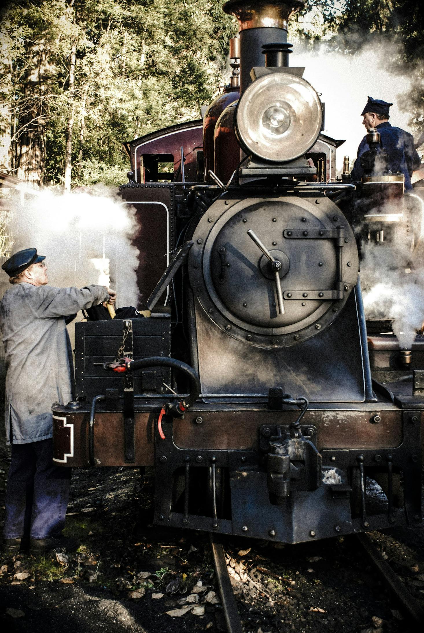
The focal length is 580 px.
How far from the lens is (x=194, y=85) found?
61.7 feet

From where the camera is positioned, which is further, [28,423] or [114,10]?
[114,10]

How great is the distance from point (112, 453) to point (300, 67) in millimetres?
2157

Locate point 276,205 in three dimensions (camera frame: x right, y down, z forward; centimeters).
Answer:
(35, -60, 311)

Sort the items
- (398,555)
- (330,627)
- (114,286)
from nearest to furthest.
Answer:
(330,627) → (398,555) → (114,286)

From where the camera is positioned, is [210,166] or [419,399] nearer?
[419,399]

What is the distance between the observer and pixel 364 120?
15.6 feet

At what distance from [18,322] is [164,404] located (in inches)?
44.5

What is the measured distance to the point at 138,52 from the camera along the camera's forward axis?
17.4 m

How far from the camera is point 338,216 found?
3117 millimetres

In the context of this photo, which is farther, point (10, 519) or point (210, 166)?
point (210, 166)

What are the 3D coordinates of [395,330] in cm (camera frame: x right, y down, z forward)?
(109, 8, 342)

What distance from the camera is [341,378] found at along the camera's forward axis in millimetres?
3025

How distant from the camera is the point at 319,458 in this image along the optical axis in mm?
2674

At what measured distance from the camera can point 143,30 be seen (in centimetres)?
1761

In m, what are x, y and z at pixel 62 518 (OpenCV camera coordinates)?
(-0.89, 1.20, 3.44)

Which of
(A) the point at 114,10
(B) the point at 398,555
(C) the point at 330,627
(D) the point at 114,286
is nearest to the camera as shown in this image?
(C) the point at 330,627

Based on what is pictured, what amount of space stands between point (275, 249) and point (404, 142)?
79.7 inches

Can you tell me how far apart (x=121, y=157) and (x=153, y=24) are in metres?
4.14

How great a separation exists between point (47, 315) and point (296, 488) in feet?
5.61

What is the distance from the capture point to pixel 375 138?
11.1ft

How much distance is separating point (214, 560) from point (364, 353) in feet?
4.44

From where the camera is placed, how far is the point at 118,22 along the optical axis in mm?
16703
